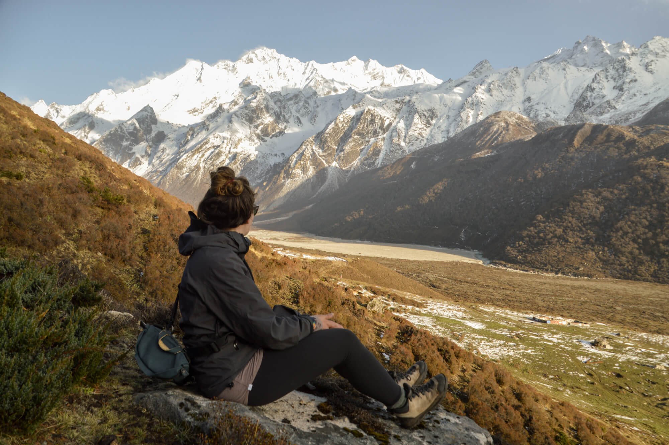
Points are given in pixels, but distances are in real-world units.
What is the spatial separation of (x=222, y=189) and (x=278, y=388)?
1.69m

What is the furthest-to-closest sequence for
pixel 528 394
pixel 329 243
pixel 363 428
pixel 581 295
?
pixel 329 243, pixel 581 295, pixel 528 394, pixel 363 428

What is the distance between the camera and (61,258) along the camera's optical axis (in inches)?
278

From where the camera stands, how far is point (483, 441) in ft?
11.0

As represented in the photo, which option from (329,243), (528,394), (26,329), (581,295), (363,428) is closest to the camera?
(26,329)

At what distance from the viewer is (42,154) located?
10.3 meters

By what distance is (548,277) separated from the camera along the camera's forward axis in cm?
4112

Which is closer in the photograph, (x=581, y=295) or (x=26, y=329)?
(x=26, y=329)

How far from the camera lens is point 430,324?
38.4 feet

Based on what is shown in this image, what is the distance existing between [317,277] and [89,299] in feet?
29.7

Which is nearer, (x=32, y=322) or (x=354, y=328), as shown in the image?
(x=32, y=322)

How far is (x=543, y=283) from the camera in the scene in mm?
35125

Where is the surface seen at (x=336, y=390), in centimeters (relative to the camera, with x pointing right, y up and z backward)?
(2, -199, -366)

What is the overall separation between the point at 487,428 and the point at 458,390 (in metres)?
1.11

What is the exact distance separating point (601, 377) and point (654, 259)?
47831 mm

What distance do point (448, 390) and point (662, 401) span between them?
739cm

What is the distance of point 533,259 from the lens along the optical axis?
4988 centimetres

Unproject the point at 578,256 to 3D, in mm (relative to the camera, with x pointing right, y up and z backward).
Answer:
(37419, -5258, -47312)

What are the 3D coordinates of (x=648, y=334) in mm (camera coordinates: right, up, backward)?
(16484, -5899, -16219)

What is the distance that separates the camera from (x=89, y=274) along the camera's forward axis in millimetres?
6836

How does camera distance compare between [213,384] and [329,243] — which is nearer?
[213,384]

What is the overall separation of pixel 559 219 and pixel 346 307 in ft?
198

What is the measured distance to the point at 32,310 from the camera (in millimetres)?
3141
